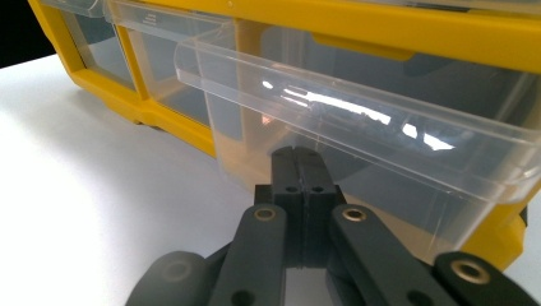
Prompt: what is distance of pixel <183, 23> to the camera
Report lengths in inches.
Response: about 5.9 inches

Prompt: If I'm looking through this camera, how far away is pixel <171, 263> in inches?
Response: about 2.3 inches

Prompt: Camera distance of pixel <277, 194> in inches?
Response: about 3.2 inches

Prompt: What's the range from the camera to pixel <315, 158> in inches?
Response: about 3.8 inches

Prompt: Which object, pixel <490, 254> or pixel <342, 293>, has more distance to the camera?
Response: pixel <490, 254>

Prompt: Camera distance of pixel <278, 94> in inches?
Response: about 3.2 inches

